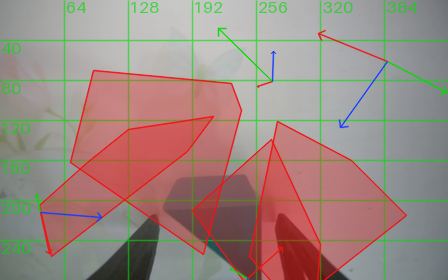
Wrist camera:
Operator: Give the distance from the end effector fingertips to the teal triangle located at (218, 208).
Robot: 3.2 centimetres
